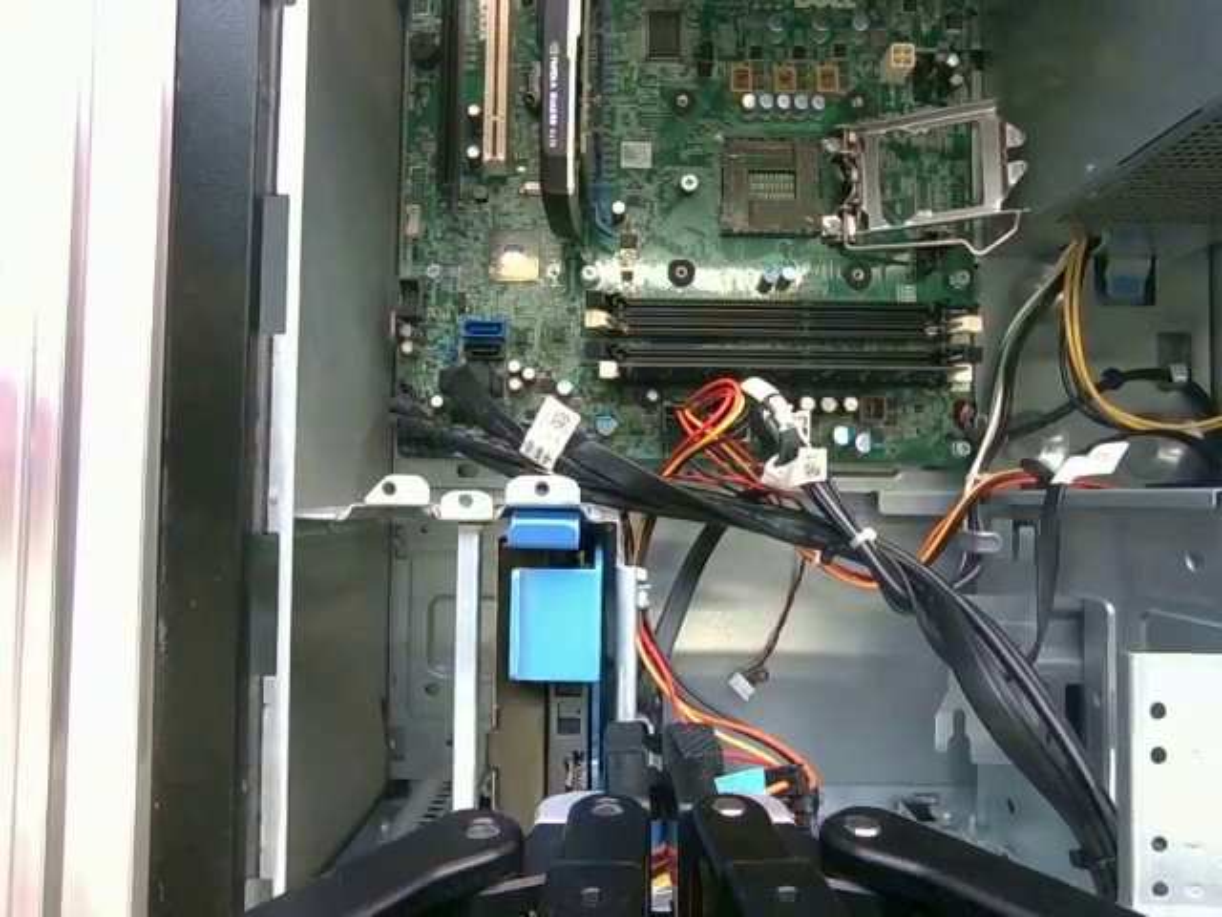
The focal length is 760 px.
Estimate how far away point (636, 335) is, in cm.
31.2
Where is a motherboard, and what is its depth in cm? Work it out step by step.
Pixel: (631, 170)
Edge pixels: (401, 235), (938, 235)
Apparent span = 938 - 401 = 537 px
Physical span: about 22.3 cm
Distance from the camera = focal length * physical span / apparent span = 760 * 22.3 / 537 = 31.6 cm
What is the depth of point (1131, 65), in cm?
23.4
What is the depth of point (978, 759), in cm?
27.1
